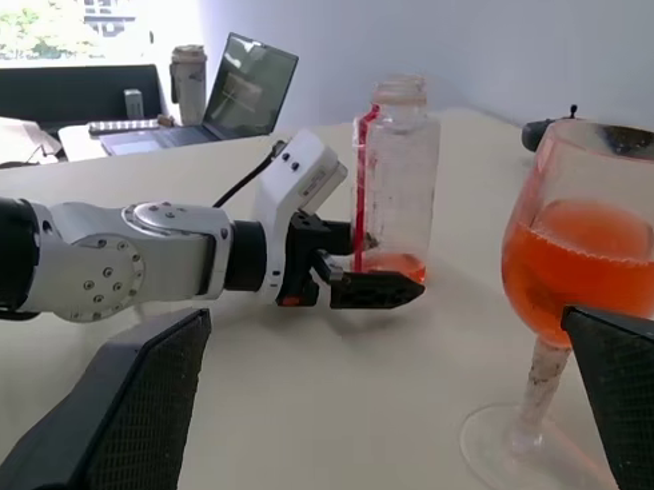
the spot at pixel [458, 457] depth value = 27.6 cm.
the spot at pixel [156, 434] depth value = 7.4 cm.
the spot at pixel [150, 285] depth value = 32.0 cm.
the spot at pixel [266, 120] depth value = 105.7 cm.
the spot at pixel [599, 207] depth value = 19.0 cm.
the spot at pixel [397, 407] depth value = 30.8 cm.
